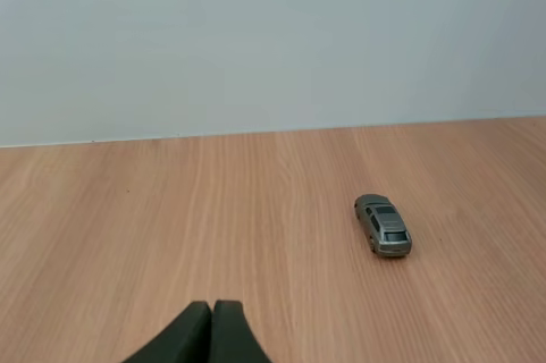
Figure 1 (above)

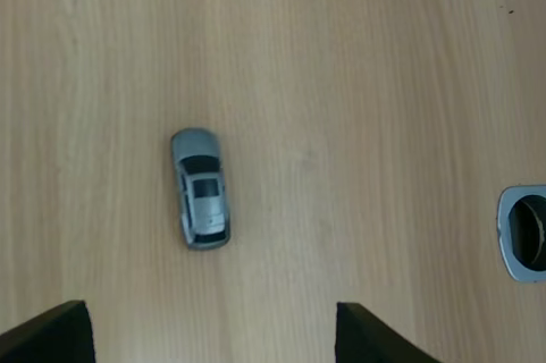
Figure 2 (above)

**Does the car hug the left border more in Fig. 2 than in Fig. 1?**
yes

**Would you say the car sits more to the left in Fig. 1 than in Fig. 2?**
no

